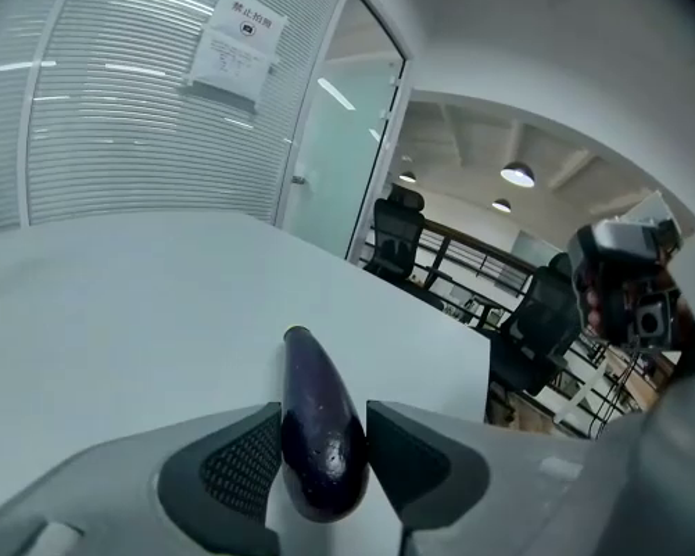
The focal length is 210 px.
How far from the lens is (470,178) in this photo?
4.442 m

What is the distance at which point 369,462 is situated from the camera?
90 millimetres

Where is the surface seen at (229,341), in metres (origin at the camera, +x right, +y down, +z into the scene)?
(-0.126, 0.067, 0.197)

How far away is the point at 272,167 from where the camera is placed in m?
0.990

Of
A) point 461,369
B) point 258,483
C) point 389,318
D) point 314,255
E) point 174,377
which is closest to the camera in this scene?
point 258,483

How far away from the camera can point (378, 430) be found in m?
0.090

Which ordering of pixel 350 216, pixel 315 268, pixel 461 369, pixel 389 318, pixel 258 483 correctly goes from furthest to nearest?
pixel 350 216, pixel 315 268, pixel 389 318, pixel 461 369, pixel 258 483

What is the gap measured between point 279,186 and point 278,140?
0.239 metres

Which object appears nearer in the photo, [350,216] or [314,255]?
[314,255]

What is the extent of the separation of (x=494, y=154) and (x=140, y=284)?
5.816 metres

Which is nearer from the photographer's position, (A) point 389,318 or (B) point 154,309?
(B) point 154,309

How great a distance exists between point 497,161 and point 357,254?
177.05 inches

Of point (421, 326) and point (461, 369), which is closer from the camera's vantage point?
point (461, 369)

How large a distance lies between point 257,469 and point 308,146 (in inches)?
98.95

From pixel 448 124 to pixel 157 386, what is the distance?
5445 mm

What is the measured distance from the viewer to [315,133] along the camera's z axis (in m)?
1.973

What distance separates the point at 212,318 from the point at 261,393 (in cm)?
12.2

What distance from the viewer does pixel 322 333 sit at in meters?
0.260

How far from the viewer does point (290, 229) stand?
242.5 cm

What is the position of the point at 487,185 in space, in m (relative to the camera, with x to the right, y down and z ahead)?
(3.273, -2.224, 4.325)

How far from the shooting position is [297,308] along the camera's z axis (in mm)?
298

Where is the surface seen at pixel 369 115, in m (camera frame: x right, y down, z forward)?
(0.220, -1.487, 1.694)

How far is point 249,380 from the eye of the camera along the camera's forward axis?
162 mm
